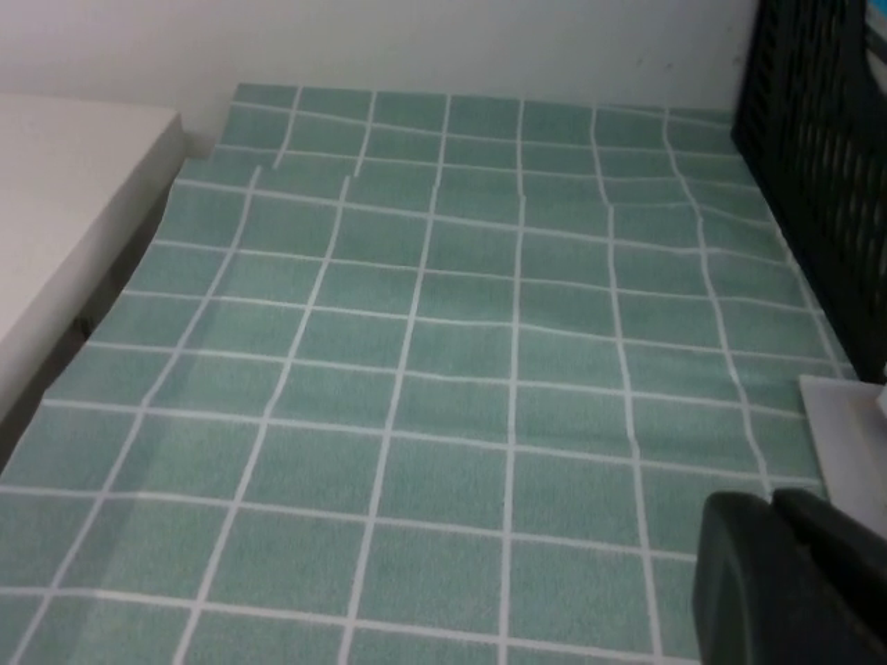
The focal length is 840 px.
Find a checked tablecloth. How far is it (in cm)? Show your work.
Location: (416, 360)
Edge pixels: (63, 373), (796, 375)
Size in pixels = √((796 - 63)² + (375 - 373)²) = 733 px
Actual size ≈ 33.5 cm
Distance = focal length · actual size / size in pixels = 840 · 33.5 / 733 = 38.4 cm
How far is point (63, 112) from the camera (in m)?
0.523
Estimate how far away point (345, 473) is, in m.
0.340
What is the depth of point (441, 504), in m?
0.331
